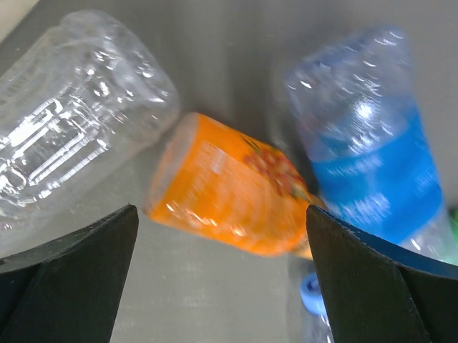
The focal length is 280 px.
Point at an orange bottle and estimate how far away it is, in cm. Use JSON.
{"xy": [225, 187], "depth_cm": 13.7}
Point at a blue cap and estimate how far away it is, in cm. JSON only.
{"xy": [310, 291], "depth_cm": 20.4}
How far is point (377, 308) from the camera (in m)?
0.080
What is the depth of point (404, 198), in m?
0.145
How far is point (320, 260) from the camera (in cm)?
12.7
